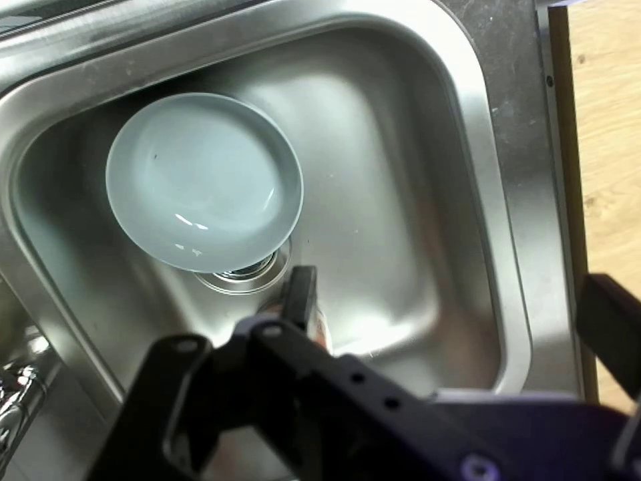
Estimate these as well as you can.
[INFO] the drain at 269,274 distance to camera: 577 mm
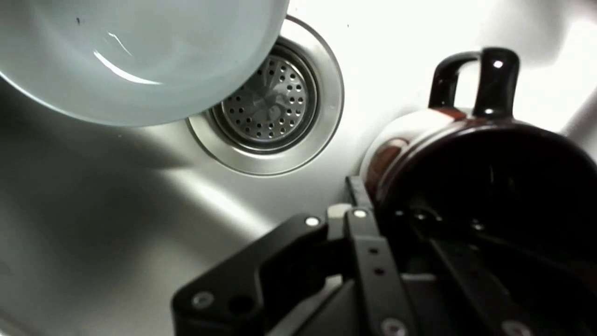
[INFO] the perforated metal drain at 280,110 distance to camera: 261 mm
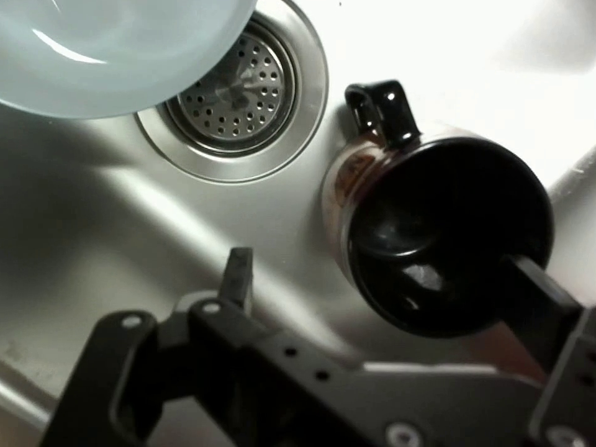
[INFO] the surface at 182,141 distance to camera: 284 mm
